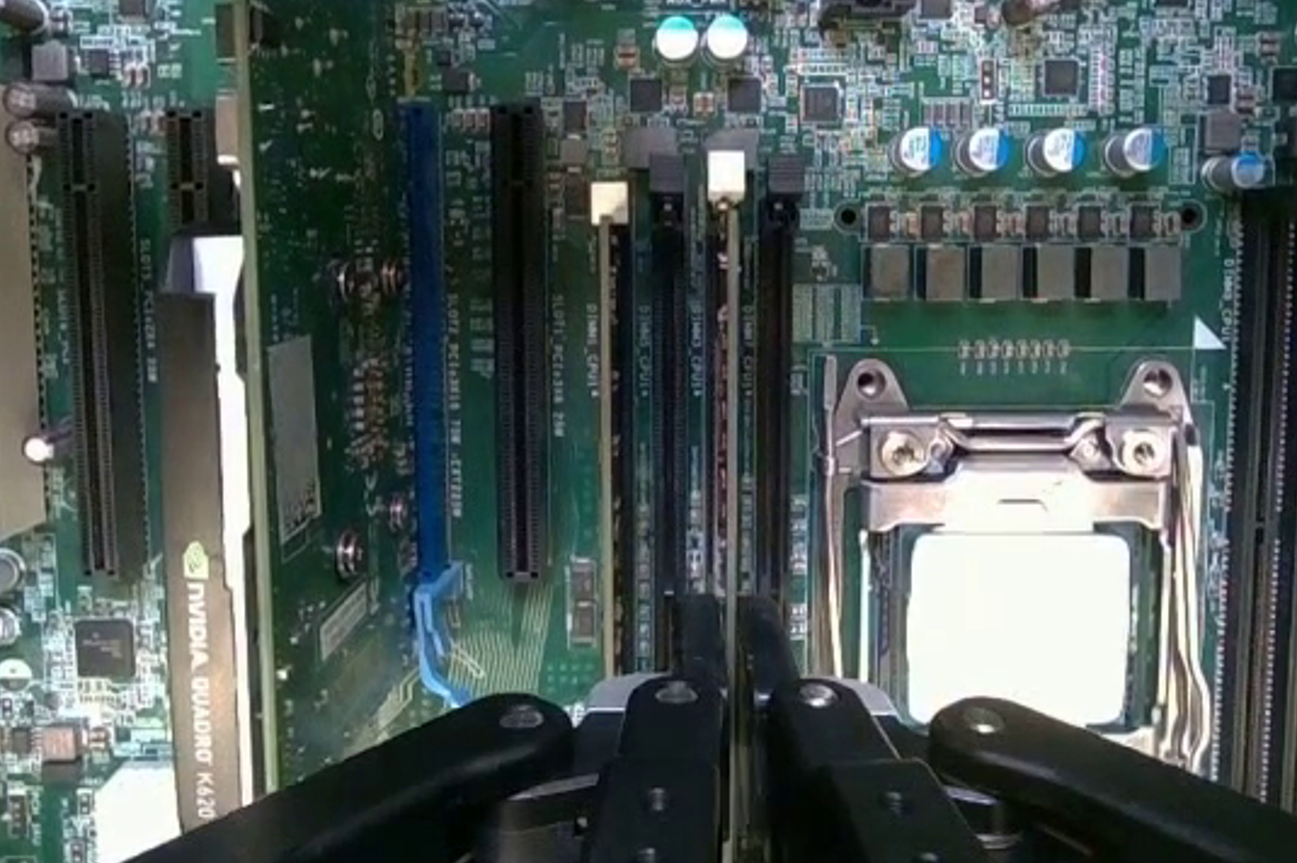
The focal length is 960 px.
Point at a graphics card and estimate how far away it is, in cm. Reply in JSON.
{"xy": [209, 539], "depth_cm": 11.9}
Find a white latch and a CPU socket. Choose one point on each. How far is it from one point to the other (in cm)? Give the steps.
White latch: at (721, 178), depth ≈ 16.5 cm
CPU socket: at (1012, 590), depth ≈ 18.3 cm
Difference in the image plane ≈ 9.5 cm
Depth difference = 18.3 − 16.5 = 1.8 cm
Straight-line distance = √(difference in the image plane² + depth difference²) = √(9.5² + 1.8²) = 9.7 cm
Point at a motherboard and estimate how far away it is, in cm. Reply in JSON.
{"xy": [1043, 54], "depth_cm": 18.1}
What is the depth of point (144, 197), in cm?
18.6
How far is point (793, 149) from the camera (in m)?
0.183
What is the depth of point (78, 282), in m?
0.180
